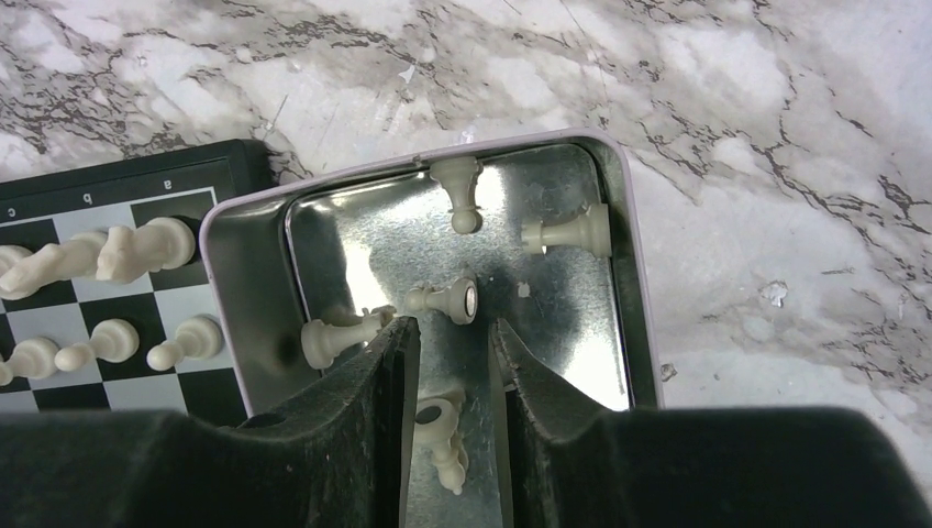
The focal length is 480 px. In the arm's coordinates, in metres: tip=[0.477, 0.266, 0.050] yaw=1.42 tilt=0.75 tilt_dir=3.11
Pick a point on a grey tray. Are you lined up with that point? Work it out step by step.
Grey tray: at (321, 246)
Going straight down, the gripper lands at: (459, 314)
Error right in the picture ≈ -0.051 m
Error up in the picture ≈ 0.023 m
Picture right, in the arm's axes = (cos(yaw), sin(yaw)) = (cos(1.42), sin(1.42)) = (0.150, 0.989)
Picture up, in the arm's axes = (-sin(yaw), cos(yaw)) = (-0.989, 0.150)
Move = error right × picture right + error up × picture up = -0.051 × (0.150, 0.989) + 0.023 × (-0.989, 0.150) = (-0.030, -0.047) m
New position = tip + move = (0.477, 0.266) + (-0.030, -0.047) = (0.447, 0.219) m
Length of the move = √((-0.030)² + (-0.047)²) = 0.056 m
Lined up (within 0.02 m)? 0.056 ≥ 0.02, so no
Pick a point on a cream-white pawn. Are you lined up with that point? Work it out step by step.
Cream-white pawn: at (111, 345)
Going straight down, the gripper lands at: (459, 314)
Error right in the picture ≈ -0.123 m
Error up in the picture ≈ -0.011 m
Picture right, in the arm's axes = (cos(yaw), sin(yaw)) = (cos(1.42), sin(1.42)) = (0.150, 0.989)
Picture up, in the arm's axes = (-sin(yaw), cos(yaw)) = (-0.989, 0.150)
Move = error right × picture right + error up × picture up = -0.123 × (0.150, 0.989) + (-0.011) × (-0.989, 0.150) = (-0.008, -0.123) m
New position = tip + move = (0.477, 0.266) + (-0.008, -0.123) = (0.469, 0.143) m
Length of the move = √((-0.008)² + (-0.123)²) = 0.123 m
Lined up (within 0.02 m)? 0.123 ≥ 0.02, so no
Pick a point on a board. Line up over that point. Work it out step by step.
Board: at (173, 184)
Going straight down, the gripper lands at: (459, 314)
Error right in the picture ≈ -0.097 m
Error up in the picture ≈ 0.046 m
Picture right, in the arm's axes = (cos(yaw), sin(yaw)) = (cos(1.42), sin(1.42)) = (0.150, 0.989)
Picture up, in the arm's axes = (-sin(yaw), cos(yaw)) = (-0.989, 0.150)
Move = error right × picture right + error up × picture up = -0.097 × (0.150, 0.989) + 0.046 × (-0.989, 0.150) = (-0.060, -0.089) m
New position = tip + move = (0.477, 0.266) + (-0.060, -0.089) = (0.417, 0.177) m
Length of the move = √((-0.060)² + (-0.089)²) = 0.107 m
Already lined up (within 0.02 m)? 0.107 ≥ 0.02, so no
